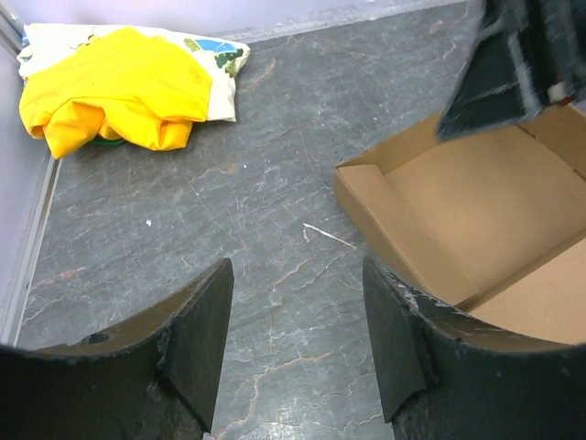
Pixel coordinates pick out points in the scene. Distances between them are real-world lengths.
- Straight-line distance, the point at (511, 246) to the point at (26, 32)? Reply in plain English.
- A straight line from the point at (511, 246) to the point at (26, 32) would be 0.738 m long.
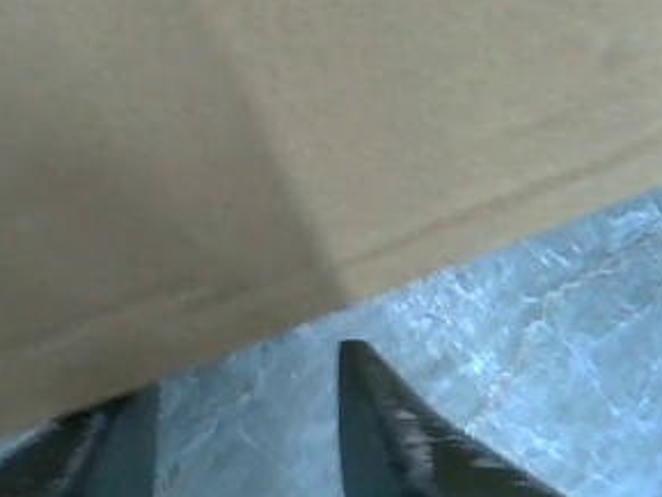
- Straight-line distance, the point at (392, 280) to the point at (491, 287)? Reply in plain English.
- A straight line from the point at (392, 280) to the point at (491, 287) would be 0.020 m long.
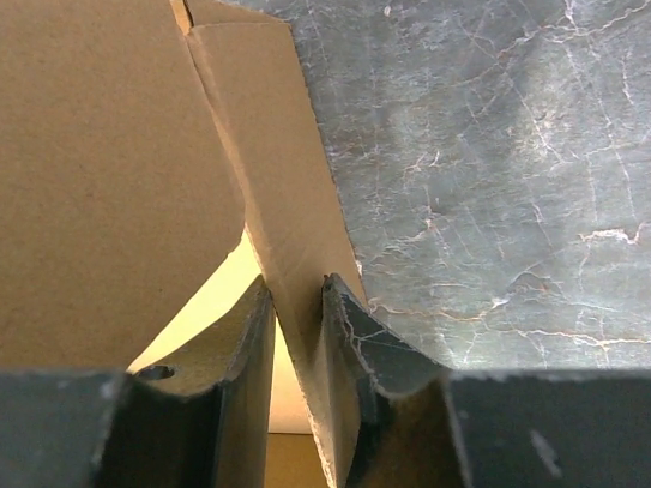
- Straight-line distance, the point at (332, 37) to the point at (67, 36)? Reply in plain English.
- A straight line from the point at (332, 37) to the point at (67, 36) would be 0.098 m long.
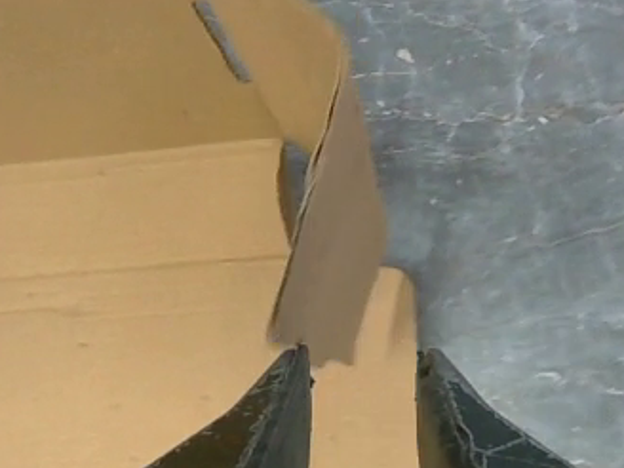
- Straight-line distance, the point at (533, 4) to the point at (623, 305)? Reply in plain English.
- A straight line from the point at (533, 4) to the point at (623, 305) would be 0.155 m long.
